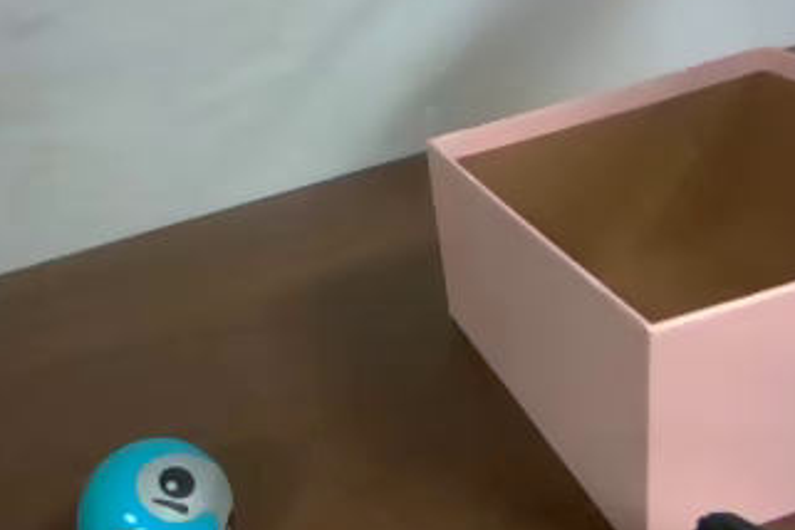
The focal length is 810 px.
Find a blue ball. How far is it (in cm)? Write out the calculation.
Location: (154, 496)
Opposite edges: (78, 517), (229, 517)
Size in pixels = 229 - 78 = 151 px
Physical size: about 5.5 cm
Distance = focal length * physical size / size in pixels = 810 * 5.5 / 151 = 29.5 cm
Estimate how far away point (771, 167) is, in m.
0.415
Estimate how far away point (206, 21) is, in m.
0.564
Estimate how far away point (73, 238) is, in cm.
61.2
